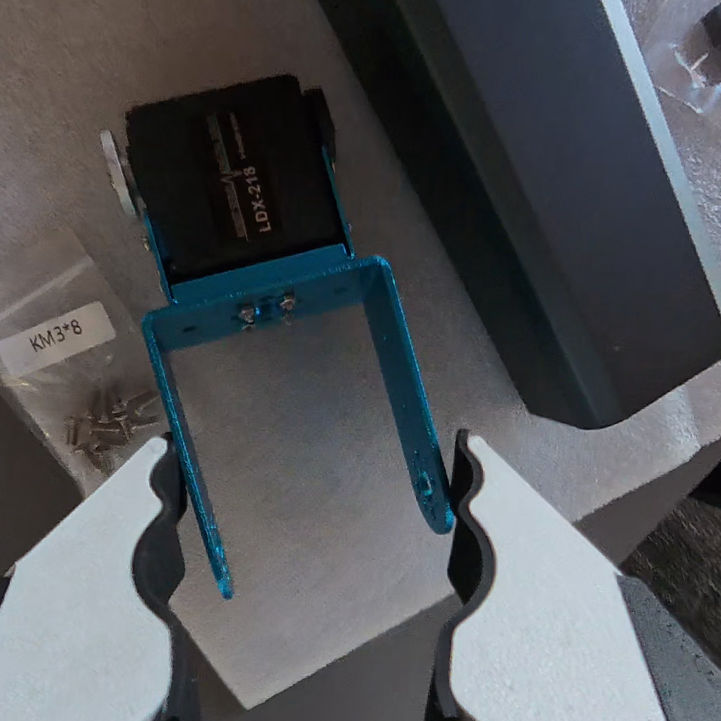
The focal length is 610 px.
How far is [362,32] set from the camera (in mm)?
155

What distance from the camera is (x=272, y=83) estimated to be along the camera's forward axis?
147 millimetres

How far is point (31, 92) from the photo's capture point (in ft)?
0.531

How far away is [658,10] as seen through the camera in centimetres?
19.1

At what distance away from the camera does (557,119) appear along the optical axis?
0.141m

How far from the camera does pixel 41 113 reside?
163 millimetres

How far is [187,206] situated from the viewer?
0.142 metres

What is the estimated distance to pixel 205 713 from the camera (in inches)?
6.98
